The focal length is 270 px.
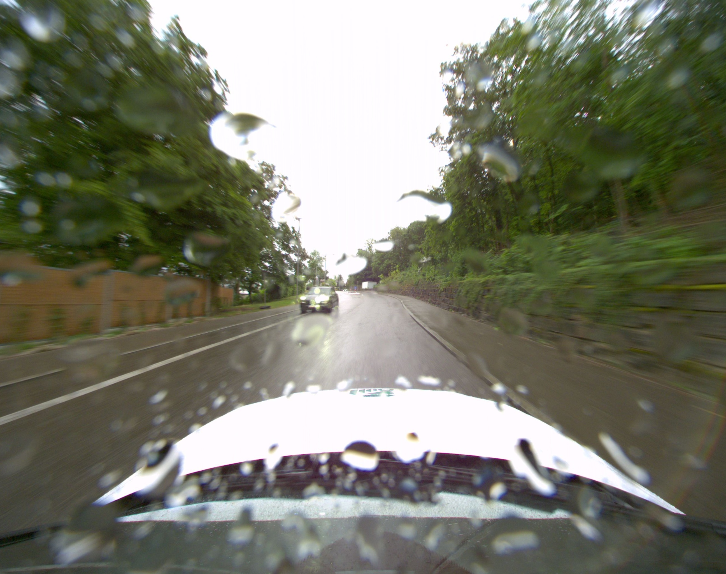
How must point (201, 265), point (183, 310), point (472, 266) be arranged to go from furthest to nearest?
point (472, 266), point (201, 265), point (183, 310)

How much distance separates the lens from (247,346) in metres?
7.14

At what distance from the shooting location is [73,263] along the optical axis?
14941 mm

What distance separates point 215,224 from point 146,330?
17.6ft

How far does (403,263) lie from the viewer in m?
78.7

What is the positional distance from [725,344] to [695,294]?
2.36 feet

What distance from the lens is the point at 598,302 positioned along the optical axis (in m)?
5.32

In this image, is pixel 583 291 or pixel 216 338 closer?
pixel 583 291

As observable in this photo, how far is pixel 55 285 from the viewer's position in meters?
6.89

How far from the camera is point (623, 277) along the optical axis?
195 inches

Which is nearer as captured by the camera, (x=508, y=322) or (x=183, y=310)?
(x=508, y=322)

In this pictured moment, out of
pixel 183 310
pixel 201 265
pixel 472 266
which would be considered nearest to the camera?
pixel 183 310

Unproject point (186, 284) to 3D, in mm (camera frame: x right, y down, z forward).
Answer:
(-7871, -39, 11745)

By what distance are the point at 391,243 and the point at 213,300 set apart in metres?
67.0

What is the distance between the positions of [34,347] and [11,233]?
9.82 m

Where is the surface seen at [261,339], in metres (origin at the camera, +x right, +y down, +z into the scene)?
(-3.26, 1.64, 8.29)

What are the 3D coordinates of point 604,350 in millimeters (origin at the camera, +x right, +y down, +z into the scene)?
(4463, 1216, 5119)

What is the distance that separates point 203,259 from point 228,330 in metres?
3.74

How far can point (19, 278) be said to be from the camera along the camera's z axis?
616 cm

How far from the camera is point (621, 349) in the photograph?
4.78 meters

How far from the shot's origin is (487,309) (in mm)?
10946

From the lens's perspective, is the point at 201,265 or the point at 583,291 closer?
the point at 583,291

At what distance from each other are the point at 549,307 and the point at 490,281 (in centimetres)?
438
